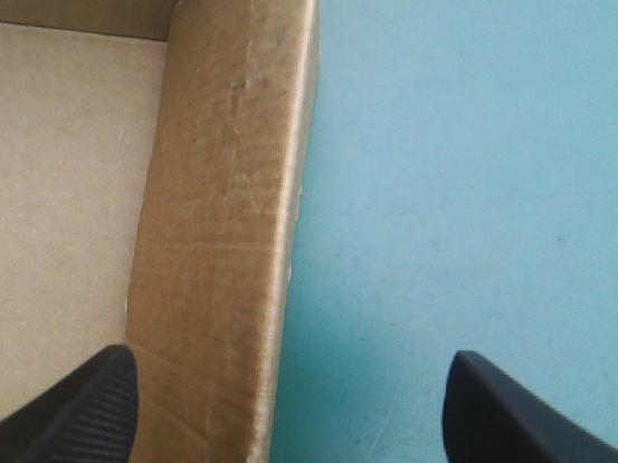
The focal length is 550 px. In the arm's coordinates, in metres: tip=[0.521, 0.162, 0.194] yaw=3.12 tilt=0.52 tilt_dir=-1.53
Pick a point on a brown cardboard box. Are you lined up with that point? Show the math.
Brown cardboard box: at (51, 136)
Going straight down, the gripper lands at: (295, 359)
Error right in the image ≈ -0.106 m
Error up in the image ≈ 0.093 m
Image right, in the arm's axes = (cos(yaw), sin(yaw)) = (cos(3.12), sin(3.12)) = (-1.000, 0.022)
Image up, in the arm's axes = (-sin(yaw), cos(yaw)) = (-0.022, -1.000)
Move = error right × image right + error up × image up = -0.106 × (-1.000, 0.022) + 0.093 × (-0.022, -1.000) = (0.104, -0.095) m
Goal = tip + move = (0.521, 0.162) + (0.104, -0.095) = (0.625, 0.067) m
Distance to move = √(0.104² + (-0.095)²) = 0.141 m
Lined up (within 0.02 m)? 0.141 ≥ 0.02, so no
